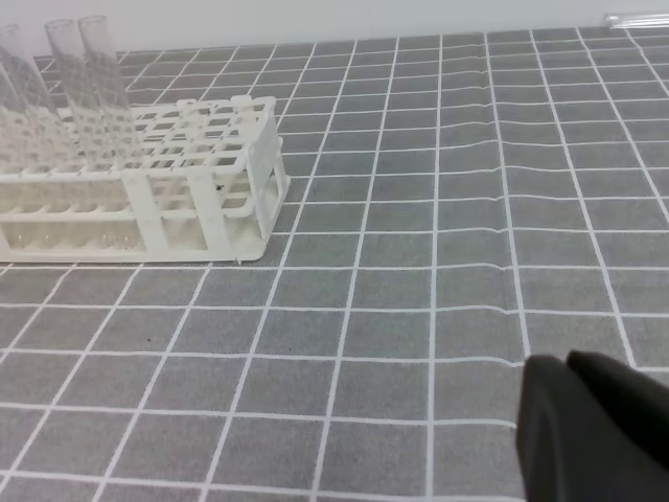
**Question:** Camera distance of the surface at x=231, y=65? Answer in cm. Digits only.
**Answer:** 72.1

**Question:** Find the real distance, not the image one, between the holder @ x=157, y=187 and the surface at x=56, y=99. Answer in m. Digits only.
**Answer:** 0.386

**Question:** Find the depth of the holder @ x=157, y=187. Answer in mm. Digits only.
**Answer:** 383

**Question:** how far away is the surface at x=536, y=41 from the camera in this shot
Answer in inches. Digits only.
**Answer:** 26.8

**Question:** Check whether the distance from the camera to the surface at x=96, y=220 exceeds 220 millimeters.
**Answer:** yes

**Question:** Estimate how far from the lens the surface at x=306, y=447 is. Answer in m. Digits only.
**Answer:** 0.292

